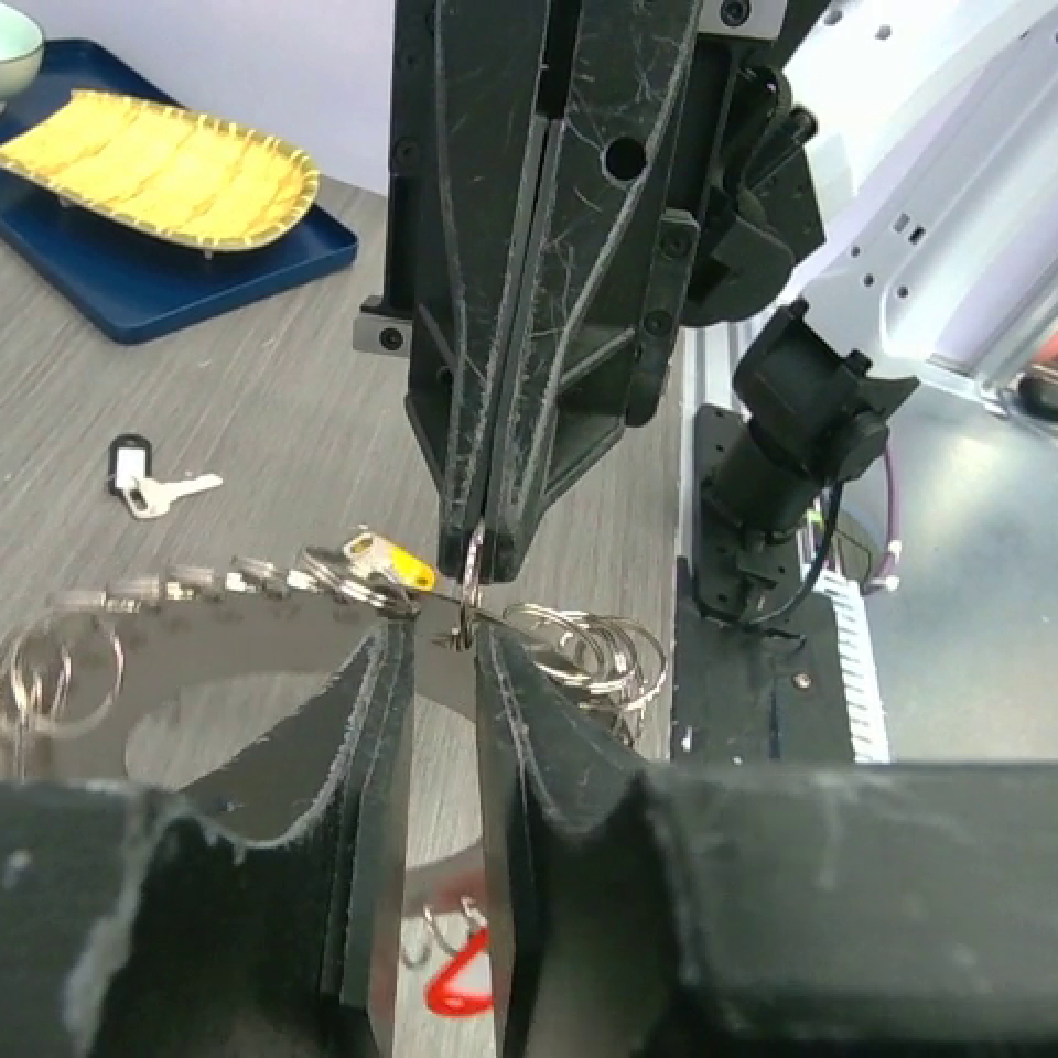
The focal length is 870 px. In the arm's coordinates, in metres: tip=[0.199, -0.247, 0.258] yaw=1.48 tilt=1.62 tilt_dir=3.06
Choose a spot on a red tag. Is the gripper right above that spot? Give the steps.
Red tag: pixel (450, 1001)
Spot straight below the gripper: (306, 1012)
Offset right in the picture ≈ 0.056 m
Offset up in the picture ≈ 0.006 m
Picture right, in the arm's axes = (cos(yaw), sin(yaw)) = (cos(1.48), sin(1.48)) = (0.091, 0.996)
Picture up, in the arm's axes = (-sin(yaw), cos(yaw)) = (-0.996, 0.091)
Move = offset right * picture right + offset up * picture up = 0.056 * (0.091, 0.996) + 0.006 * (-0.996, 0.091) = (-0.001, 0.056) m
Goal = tip + move = (0.199, -0.247) + (-0.001, 0.056) = (0.198, -0.191) m
Distance to move = sqrt((-0.001)^2 + 0.056^2) = 0.056 m
Lined up (within 0.02 m)? 0.056 >= 0.02, so no
